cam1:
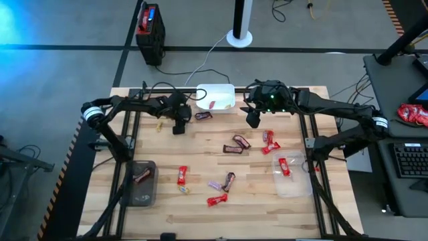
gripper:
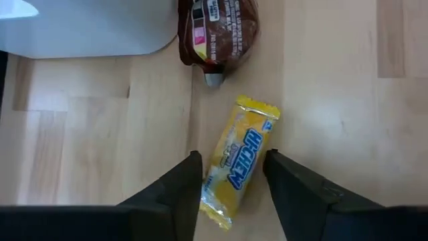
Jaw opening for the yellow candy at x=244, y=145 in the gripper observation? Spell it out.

twenty-one millimetres

